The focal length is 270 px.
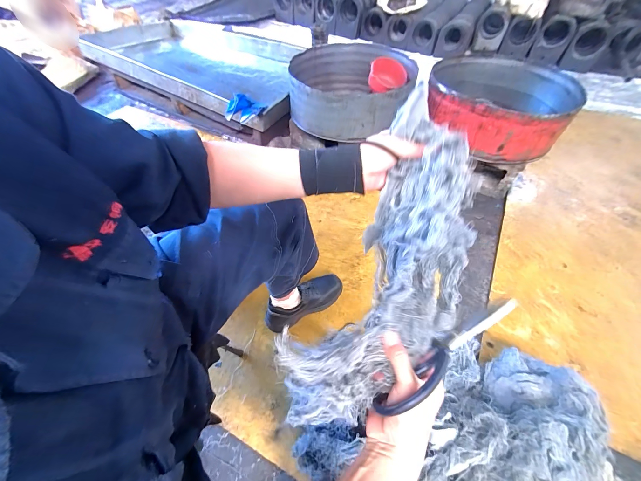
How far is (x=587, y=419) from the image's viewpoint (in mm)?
564

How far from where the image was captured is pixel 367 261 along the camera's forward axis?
1.002 m

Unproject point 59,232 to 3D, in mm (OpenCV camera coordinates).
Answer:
(-193, -6, 203)

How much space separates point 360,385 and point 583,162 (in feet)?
5.386

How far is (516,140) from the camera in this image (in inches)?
38.21

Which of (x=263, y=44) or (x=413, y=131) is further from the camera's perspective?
(x=263, y=44)

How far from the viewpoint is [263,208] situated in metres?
0.484

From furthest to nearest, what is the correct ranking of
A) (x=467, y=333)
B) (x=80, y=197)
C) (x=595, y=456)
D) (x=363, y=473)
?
(x=595, y=456)
(x=467, y=333)
(x=363, y=473)
(x=80, y=197)

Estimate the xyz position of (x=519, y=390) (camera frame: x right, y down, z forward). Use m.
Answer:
(0.472, 0.355, 0.651)

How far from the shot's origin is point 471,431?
0.574 metres

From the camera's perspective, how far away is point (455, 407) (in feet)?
2.099

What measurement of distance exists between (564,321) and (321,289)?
2.522 ft

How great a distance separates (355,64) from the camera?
4.523 feet

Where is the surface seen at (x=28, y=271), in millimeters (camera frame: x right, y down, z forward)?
(-173, 19, 163)

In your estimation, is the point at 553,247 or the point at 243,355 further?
the point at 553,247

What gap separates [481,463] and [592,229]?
1.038 metres

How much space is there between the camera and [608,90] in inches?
67.93

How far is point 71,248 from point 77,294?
37mm

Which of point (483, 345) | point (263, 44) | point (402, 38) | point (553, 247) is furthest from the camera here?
point (402, 38)

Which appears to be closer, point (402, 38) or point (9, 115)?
point (9, 115)

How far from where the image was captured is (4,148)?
0.557ft

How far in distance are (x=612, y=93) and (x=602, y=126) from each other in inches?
17.77

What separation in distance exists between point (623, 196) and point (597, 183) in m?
0.105
